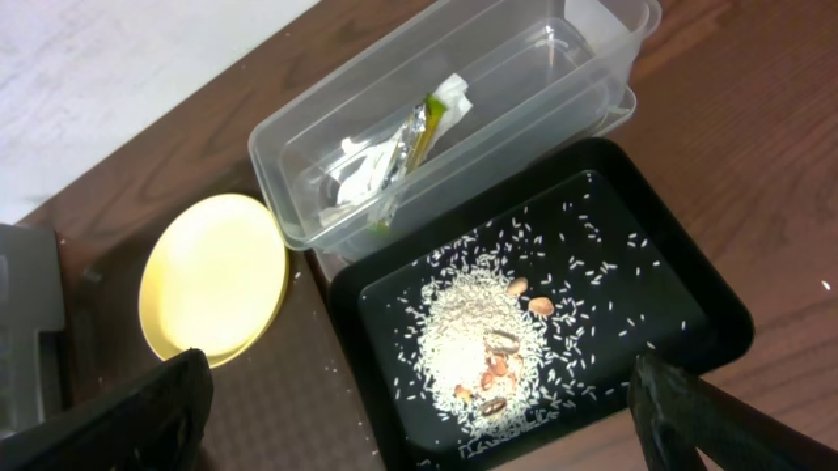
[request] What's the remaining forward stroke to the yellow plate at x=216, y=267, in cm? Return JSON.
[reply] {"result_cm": 33}
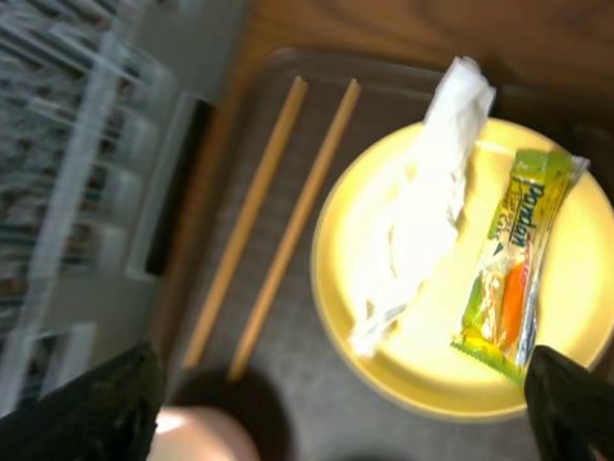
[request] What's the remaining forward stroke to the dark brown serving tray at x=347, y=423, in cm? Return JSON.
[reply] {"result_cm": 13}
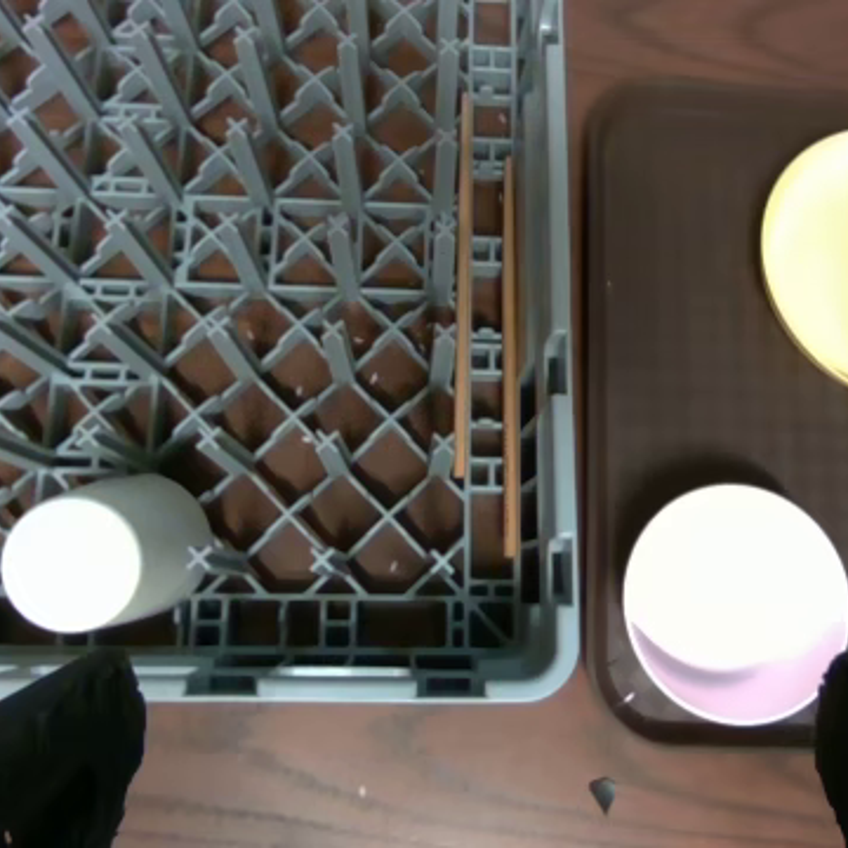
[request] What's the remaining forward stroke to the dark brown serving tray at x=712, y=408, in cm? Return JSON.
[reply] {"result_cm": 34}
